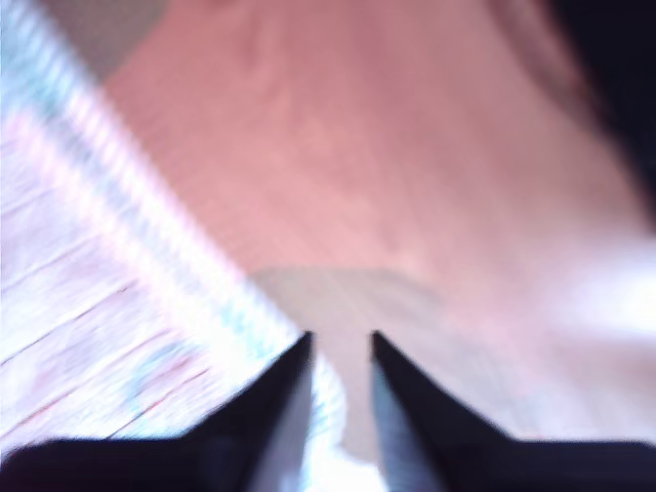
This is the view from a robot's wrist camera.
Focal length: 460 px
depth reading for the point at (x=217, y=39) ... 204 mm
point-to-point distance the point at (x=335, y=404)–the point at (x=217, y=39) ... 168 mm
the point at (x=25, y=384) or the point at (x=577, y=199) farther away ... The point at (x=577, y=199)
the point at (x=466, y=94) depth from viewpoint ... 243 mm
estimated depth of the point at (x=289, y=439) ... 93 mm
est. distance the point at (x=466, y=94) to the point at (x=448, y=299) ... 107 mm
